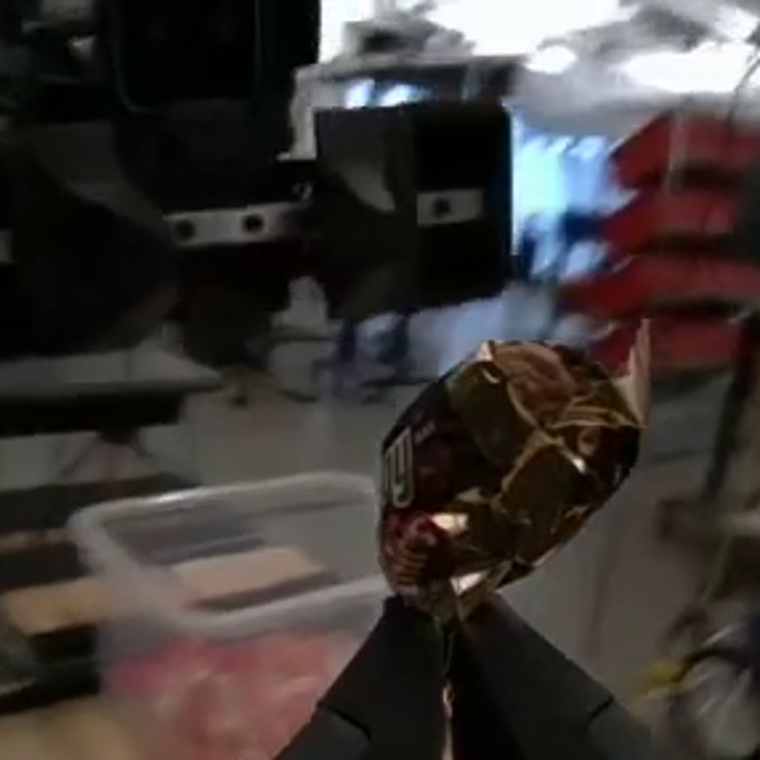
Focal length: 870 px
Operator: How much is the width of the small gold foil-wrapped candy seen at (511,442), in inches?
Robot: 0.9
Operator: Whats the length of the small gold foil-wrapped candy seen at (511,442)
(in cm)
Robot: 3.4
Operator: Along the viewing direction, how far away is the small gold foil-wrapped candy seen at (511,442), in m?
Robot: 0.096
